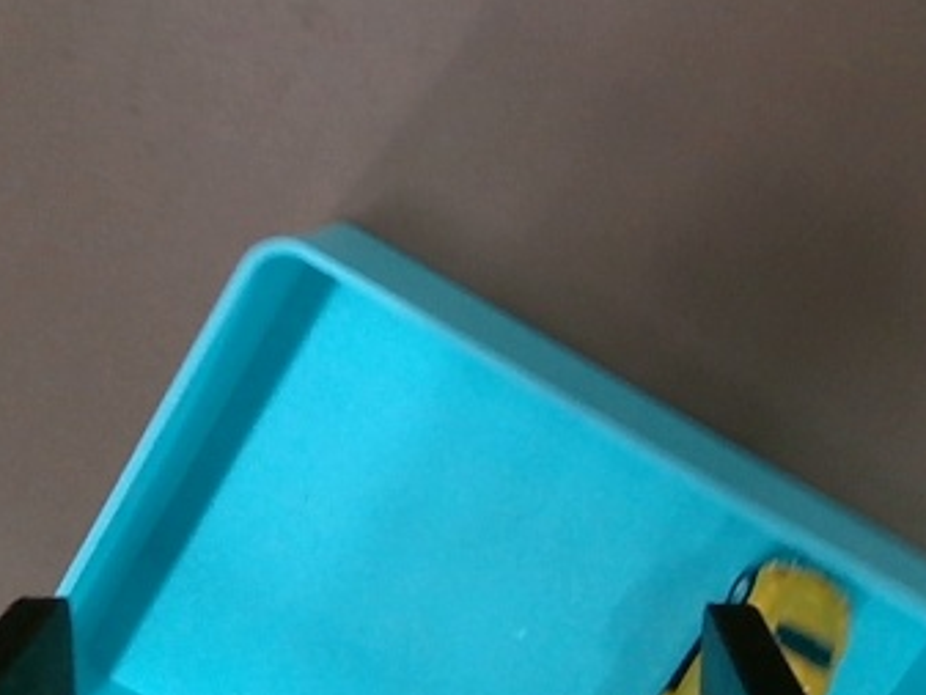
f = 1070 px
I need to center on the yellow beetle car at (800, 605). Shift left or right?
Right
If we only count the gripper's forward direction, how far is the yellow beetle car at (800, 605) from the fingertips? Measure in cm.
Around 22.6 cm
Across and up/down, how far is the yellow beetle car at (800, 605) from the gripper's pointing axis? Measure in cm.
Right by 13.8 cm, down by 10.2 cm
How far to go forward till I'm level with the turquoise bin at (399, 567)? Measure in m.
Around 0.261 m
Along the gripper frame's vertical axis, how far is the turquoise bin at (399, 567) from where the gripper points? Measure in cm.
Down by 10.2 cm
